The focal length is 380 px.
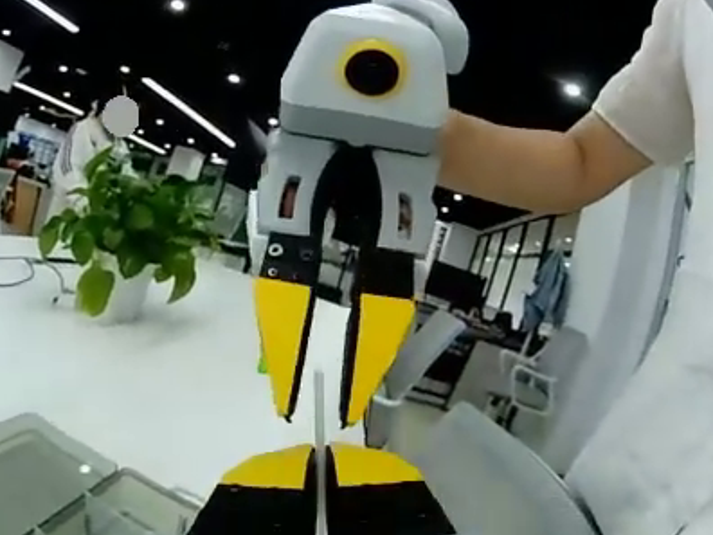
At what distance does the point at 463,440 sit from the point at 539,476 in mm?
102

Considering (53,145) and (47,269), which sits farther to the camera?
(53,145)

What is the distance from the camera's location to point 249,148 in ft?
6.82

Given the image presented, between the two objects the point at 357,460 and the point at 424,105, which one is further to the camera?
the point at 424,105

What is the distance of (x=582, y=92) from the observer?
8.174 feet

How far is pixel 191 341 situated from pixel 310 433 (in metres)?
0.33

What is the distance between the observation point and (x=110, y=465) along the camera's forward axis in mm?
222

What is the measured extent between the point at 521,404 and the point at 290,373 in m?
2.56

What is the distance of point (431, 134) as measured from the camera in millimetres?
169

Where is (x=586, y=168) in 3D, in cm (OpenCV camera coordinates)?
(23.3, -10.0, 32.3)

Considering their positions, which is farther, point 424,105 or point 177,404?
point 177,404

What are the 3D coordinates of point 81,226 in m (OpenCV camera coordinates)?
(-0.472, -0.076, 0.530)

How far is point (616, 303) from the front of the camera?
5.870ft

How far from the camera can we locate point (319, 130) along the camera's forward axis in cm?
17.0

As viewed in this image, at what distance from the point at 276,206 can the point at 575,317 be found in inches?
102.54

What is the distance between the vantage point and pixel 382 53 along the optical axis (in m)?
0.14

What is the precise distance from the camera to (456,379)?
3.03m

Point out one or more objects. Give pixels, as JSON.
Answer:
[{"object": "clear divider", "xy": [319, 417]}]
